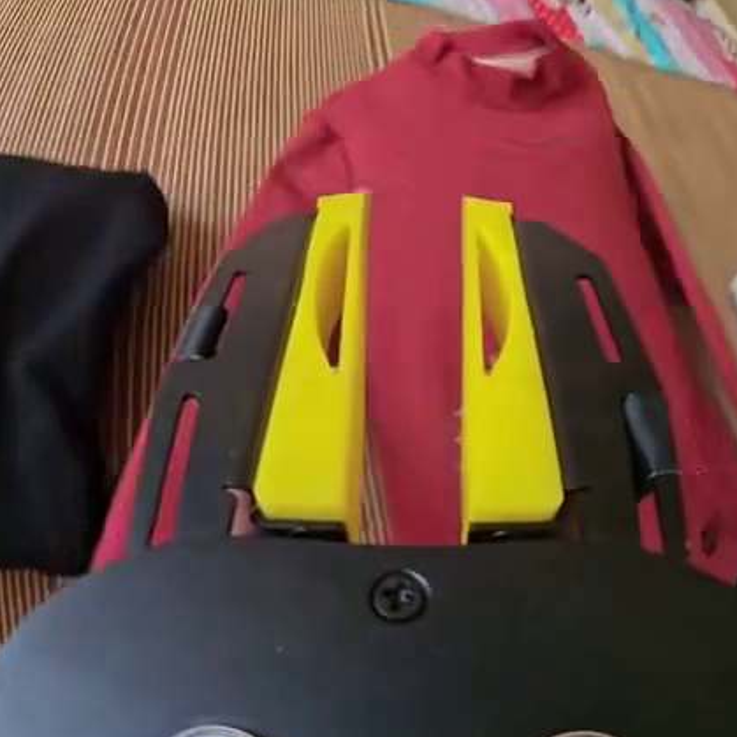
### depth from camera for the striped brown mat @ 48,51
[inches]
Maybe 17.8 inches.

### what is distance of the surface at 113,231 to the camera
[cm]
Somewhere near 36.0 centimeters.

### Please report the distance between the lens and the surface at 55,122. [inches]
It's about 17.3 inches away.

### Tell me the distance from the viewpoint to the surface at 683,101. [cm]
79.4 centimeters from the camera.

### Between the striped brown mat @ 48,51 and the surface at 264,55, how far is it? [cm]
Roughly 28.3 centimeters.

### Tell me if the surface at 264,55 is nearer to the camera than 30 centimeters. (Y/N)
N

